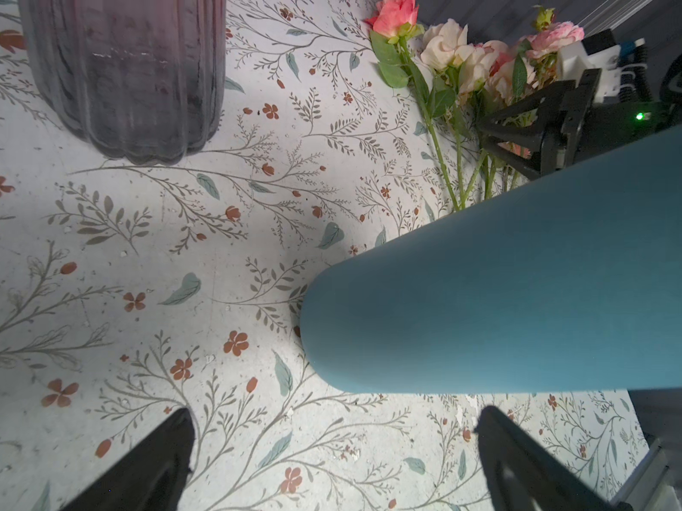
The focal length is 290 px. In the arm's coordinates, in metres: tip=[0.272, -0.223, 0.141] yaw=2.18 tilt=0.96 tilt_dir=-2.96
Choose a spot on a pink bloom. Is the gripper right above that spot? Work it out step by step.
Pink bloom: at (385, 24)
Spot straight below the gripper: (240, 400)
Error right in the picture ≈ 0.129 m
Error up in the picture ≈ 0.419 m
Picture right, in the arm's axes = (cos(yaw), sin(yaw)) = (cos(2.18), sin(2.18)) = (-0.572, 0.820)
Picture up, in the arm's axes = (-sin(yaw), cos(yaw)) = (-0.820, -0.572)
Move = error right × picture right + error up × picture up = 0.129 × (-0.572, 0.820) + 0.419 × (-0.820, -0.572) = (-0.417, -0.134) m
Goal = tip + move = (0.272, -0.223) + (-0.417, -0.134) = (-0.145, -0.357) m
Length of the move = √((-0.417)² + (-0.134)²) = 0.438 m
Lined up (within 0.02 m)? 0.438 ≥ 0.02, so no
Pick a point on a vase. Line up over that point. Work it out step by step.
Vase: at (127, 61)
Spot straight below the gripper: (240, 400)
Error right in the picture ≈ -0.091 m
Error up in the picture ≈ 0.143 m
Picture right, in the arm's axes = (cos(yaw), sin(yaw)) = (cos(2.18), sin(2.18)) = (-0.572, 0.820)
Picture up, in the arm's axes = (-sin(yaw), cos(yaw)) = (-0.820, -0.572)
Move = error right × picture right + error up × picture up = -0.091 × (-0.572, 0.820) + 0.143 × (-0.820, -0.572) = (-0.065, -0.156) m
Goal = tip + move = (0.272, -0.223) + (-0.065, -0.156) = (0.207, -0.379) m
Length of the move = √((-0.065)² + (-0.156)²) = 0.169 m
Lined up before moving (within 0.02 m)? 0.169 ≥ 0.02, so no
